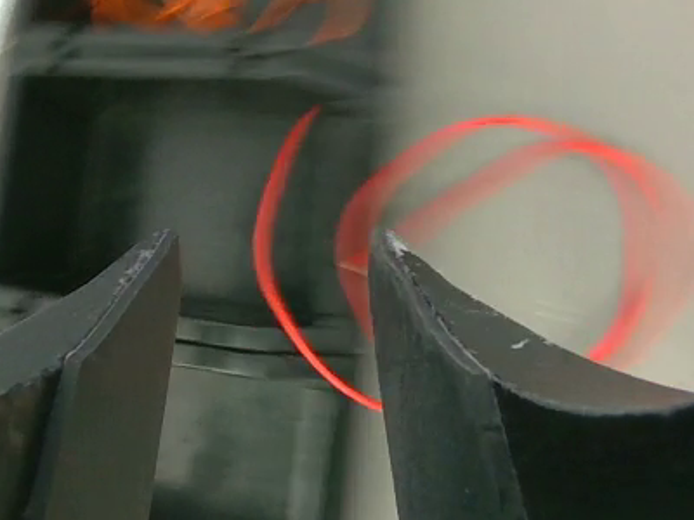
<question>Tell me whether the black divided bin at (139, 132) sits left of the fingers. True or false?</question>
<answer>true</answer>
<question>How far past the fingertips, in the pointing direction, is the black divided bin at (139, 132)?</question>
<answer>roughly 0.178 meters</answer>
